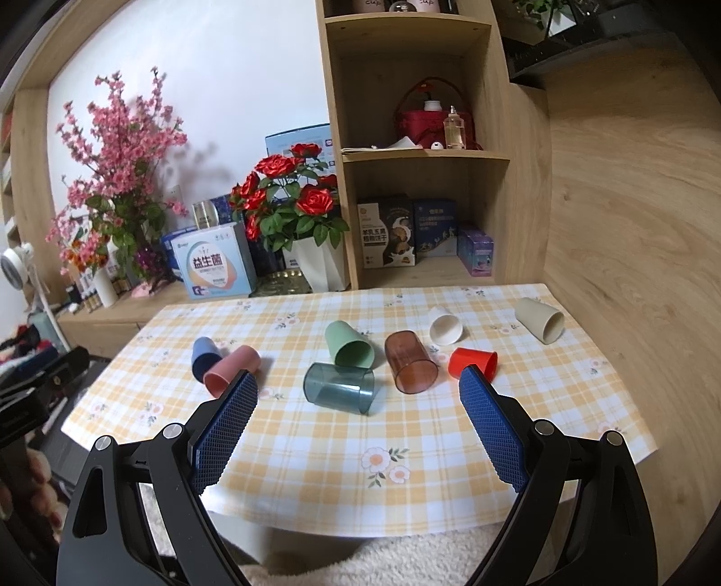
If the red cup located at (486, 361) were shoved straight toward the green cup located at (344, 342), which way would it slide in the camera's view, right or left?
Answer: Left
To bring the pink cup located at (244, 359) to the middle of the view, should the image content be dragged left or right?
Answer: Right
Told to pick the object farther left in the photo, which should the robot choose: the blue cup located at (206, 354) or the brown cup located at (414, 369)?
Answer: The blue cup
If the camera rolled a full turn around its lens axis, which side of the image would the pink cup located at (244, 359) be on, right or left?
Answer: Left
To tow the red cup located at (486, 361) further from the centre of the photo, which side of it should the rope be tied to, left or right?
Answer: Right
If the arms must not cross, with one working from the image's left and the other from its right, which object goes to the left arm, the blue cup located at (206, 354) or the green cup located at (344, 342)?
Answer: The blue cup
